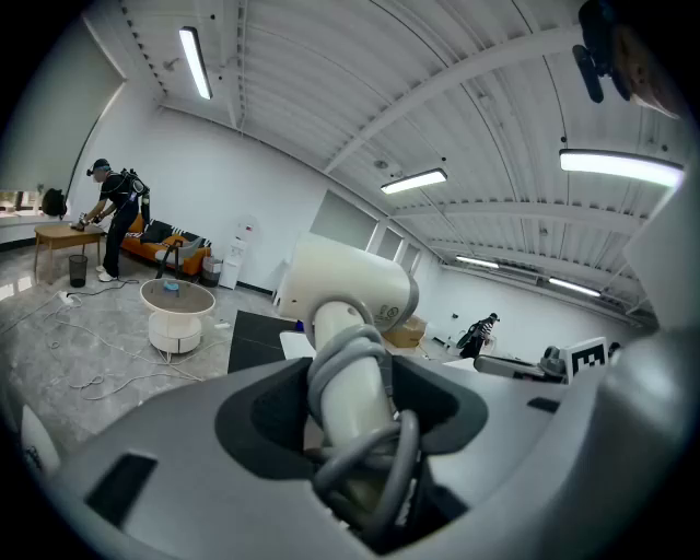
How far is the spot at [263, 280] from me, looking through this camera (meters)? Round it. 2.94 m or so.
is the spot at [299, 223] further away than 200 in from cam No
